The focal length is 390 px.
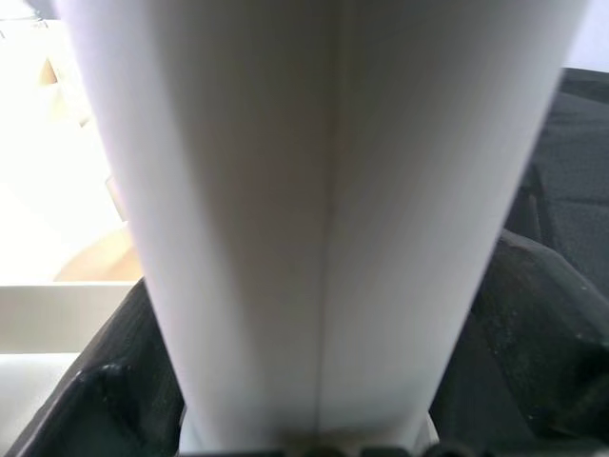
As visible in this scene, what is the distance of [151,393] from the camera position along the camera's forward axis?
60mm

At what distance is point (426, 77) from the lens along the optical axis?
4.0 centimetres

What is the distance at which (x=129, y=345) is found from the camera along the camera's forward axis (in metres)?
0.060

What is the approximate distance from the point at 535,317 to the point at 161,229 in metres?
0.060

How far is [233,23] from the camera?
37 mm

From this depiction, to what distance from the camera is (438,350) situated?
0.191ft

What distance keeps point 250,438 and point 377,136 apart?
0.052 metres

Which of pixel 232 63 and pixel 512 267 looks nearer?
pixel 232 63

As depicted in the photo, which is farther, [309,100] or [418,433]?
[418,433]

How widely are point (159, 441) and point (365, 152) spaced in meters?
0.055

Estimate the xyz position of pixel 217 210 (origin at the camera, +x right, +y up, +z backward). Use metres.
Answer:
(-0.011, 0.002, -0.050)

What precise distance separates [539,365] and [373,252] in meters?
0.037

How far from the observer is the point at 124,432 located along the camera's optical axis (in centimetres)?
5.9

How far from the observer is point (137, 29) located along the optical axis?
0.040m

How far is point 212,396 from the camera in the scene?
0.205 ft

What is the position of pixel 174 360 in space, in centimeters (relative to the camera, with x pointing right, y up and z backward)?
(-2.1, -2.3, -6.3)

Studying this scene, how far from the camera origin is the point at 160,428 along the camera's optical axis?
0.200ft

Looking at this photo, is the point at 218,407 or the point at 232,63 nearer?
the point at 232,63

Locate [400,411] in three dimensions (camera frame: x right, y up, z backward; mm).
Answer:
(15, -30, -61)

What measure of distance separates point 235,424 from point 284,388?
0.043 ft

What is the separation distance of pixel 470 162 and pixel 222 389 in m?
0.049
